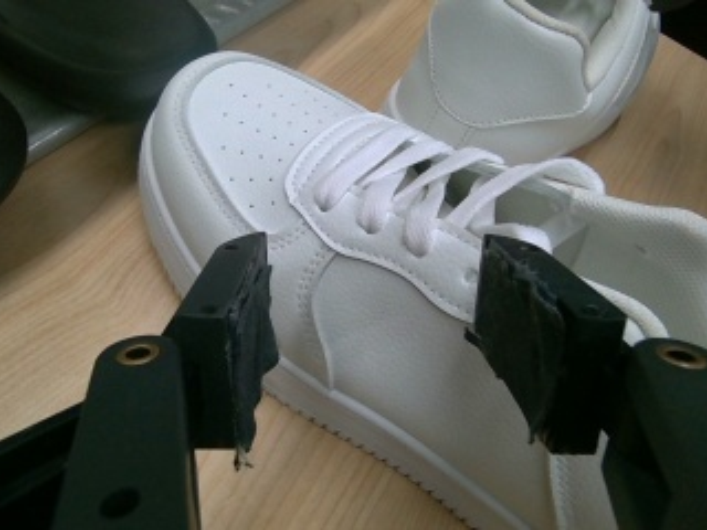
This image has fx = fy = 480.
Input: distance from camera to pixel 149,314 in millimeters? A rough figure will do.
Output: 182
Input: how far between pixel 405,418 and pixel 319,199
I need it in millimeters. A rough figure will do.
Output: 73
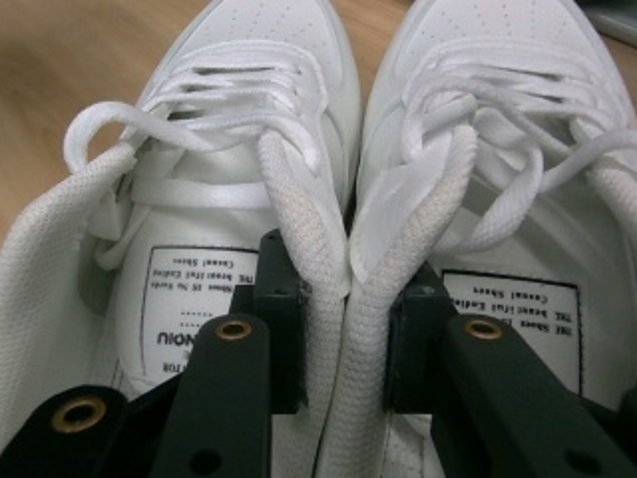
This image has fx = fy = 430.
Input: distance from camera to pixel 365,299 in millimeters? A rough figure will do.
Output: 86
Input: how far between pixel 520,52 and pixel 417,96
I need it in millimeters. A rough figure will do.
Output: 50
